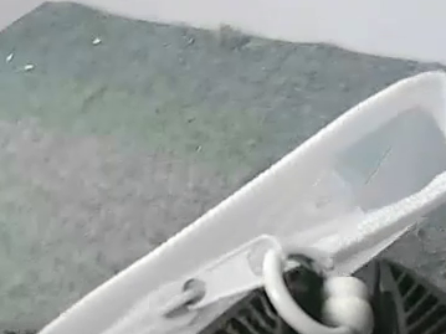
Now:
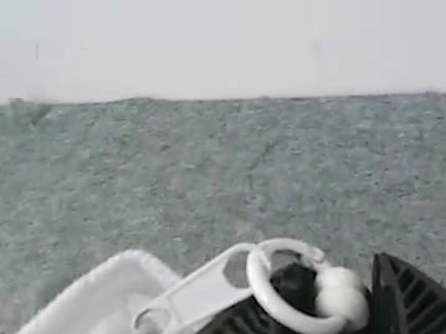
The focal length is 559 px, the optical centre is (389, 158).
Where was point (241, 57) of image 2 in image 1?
[429, 24]
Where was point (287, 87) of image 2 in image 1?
out of view
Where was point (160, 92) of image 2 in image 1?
[348, 42]
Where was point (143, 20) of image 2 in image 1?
out of view
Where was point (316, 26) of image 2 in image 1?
out of view
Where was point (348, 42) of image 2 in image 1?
out of view
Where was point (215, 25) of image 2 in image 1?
out of view
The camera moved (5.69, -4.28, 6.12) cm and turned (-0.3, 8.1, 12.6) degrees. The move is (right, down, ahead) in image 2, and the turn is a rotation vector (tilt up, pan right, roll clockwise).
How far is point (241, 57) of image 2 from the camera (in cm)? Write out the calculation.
Match in image 1: (429, 24)
Lens distortion: small
With the camera's turn undone = (429, 24) rotated by (0.3, -8.1, -12.6) degrees = (320, 24)
Disparity in x = 320 - 241 = 79 px
Pixels from centre = 320 - 389 = -69 px
Depth = (focal length * move right - pixels from centre * move ahead) / disparity = (559 * 5.69 - (-69) * 6.12) / 79 = (3180.71 - (-422.28)) / 79 = 3602.99 / 79 = 45.6 cm
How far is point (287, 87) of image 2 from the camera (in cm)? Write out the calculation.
Match in image 1: out of view, so can't triangulate
Estimated depth: about 48.1 cm
